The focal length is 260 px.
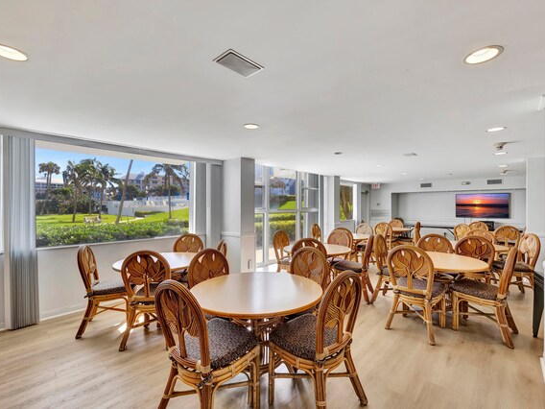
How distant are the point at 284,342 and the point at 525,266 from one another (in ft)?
13.3

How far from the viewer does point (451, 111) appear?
235 cm

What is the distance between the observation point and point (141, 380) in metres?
2.16

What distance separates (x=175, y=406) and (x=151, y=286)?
1.27m

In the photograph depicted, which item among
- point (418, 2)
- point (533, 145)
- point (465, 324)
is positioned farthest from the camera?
point (533, 145)

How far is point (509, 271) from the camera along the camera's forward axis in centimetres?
248

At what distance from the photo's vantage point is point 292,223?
6.94m

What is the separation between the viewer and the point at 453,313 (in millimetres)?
2890

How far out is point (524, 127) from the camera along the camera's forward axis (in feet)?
9.19

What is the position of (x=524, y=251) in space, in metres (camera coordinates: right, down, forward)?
(3.89, 0.72, 3.89)

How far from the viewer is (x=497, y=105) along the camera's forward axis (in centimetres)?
218

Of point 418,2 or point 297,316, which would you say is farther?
point 297,316

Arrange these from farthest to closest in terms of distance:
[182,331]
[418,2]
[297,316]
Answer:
[297,316]
[182,331]
[418,2]

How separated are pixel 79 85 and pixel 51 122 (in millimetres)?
1239

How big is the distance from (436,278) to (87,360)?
12.3ft

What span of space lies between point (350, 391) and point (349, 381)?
0.10 meters

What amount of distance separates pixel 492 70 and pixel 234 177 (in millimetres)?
3912

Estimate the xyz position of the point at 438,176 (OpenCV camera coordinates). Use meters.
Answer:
(4.98, -0.85, 7.70)

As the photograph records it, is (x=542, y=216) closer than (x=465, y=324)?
No

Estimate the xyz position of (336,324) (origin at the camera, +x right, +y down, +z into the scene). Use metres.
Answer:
(0.40, 0.75, 1.64)

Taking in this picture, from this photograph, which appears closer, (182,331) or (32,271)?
(182,331)

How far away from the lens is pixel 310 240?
3627 millimetres

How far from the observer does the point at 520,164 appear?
214 inches
